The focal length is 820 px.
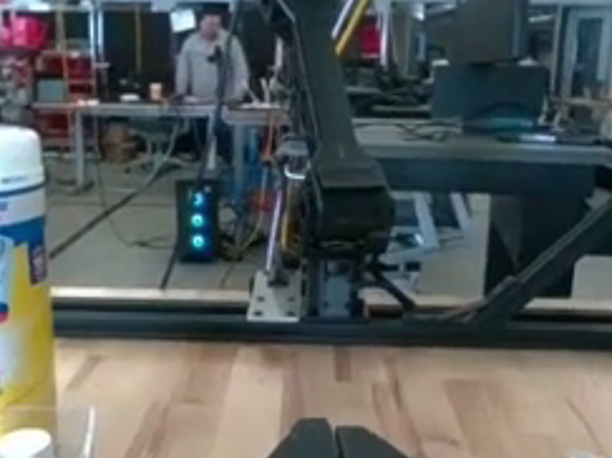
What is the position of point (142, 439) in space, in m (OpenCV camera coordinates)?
(-0.106, 0.136, 0.513)

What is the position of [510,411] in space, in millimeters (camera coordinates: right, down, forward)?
(146, 132, 584)

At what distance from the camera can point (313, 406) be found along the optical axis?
57.4cm

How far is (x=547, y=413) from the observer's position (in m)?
0.582

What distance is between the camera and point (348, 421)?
0.553 meters

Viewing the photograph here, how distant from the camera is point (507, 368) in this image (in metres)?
0.665

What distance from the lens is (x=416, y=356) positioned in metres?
0.690

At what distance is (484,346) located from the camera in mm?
719

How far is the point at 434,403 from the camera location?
0.589m

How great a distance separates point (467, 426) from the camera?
55.7 centimetres

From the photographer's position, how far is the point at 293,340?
27.98 inches

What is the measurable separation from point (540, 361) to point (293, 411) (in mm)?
238

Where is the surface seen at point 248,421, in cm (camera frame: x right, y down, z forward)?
(-4.0, 13.2, 54.6)

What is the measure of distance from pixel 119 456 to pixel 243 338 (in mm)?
233

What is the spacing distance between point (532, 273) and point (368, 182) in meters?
0.165

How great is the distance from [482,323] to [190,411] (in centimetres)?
28.8
